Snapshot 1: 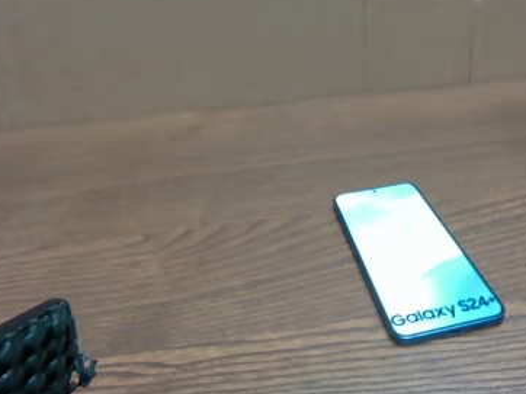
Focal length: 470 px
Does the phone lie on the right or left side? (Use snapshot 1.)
Right
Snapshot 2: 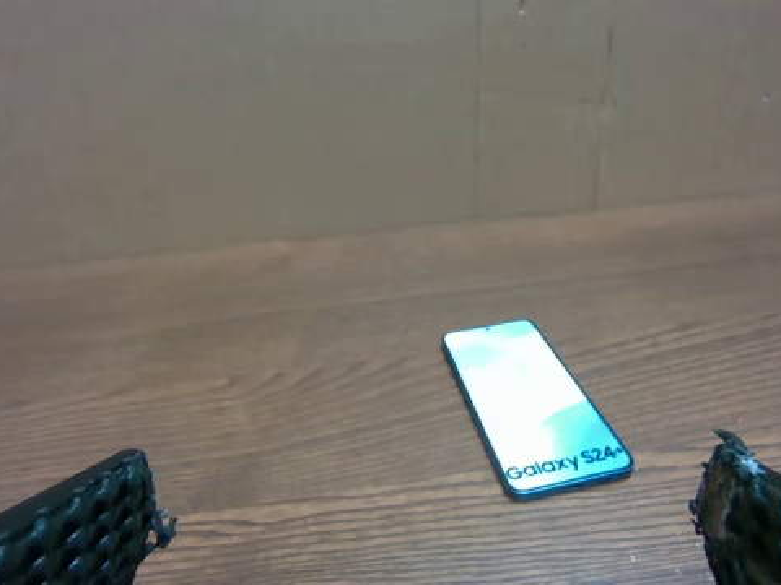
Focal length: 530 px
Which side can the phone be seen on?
Right
